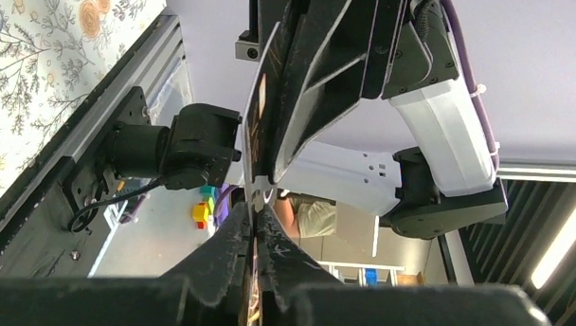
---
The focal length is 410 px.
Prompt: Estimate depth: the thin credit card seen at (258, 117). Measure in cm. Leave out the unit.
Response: 14.1

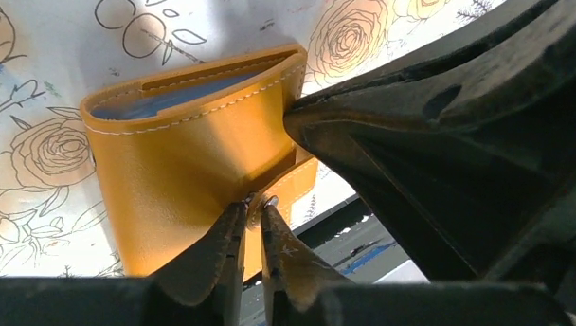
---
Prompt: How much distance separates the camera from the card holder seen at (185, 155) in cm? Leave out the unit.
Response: 11.5

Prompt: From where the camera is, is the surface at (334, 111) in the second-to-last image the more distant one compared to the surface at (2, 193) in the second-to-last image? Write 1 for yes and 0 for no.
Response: 0

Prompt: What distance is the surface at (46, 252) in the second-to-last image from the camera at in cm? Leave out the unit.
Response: 35.4

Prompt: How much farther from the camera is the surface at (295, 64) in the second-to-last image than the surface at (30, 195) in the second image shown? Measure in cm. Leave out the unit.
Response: 2.6

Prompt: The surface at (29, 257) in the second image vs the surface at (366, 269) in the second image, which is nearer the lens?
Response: surface at (29, 257) in the second image

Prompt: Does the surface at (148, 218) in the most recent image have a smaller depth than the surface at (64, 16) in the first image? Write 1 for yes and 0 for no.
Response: 1

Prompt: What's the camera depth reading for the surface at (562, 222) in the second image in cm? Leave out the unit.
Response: 6.4

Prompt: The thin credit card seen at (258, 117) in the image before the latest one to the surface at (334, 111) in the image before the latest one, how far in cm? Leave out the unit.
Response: 5.3

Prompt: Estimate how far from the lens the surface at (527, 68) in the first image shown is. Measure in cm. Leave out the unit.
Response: 70.1

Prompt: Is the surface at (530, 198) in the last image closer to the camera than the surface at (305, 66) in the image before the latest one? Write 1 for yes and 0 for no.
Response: 1

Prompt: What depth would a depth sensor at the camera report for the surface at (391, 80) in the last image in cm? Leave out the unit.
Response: 10.4

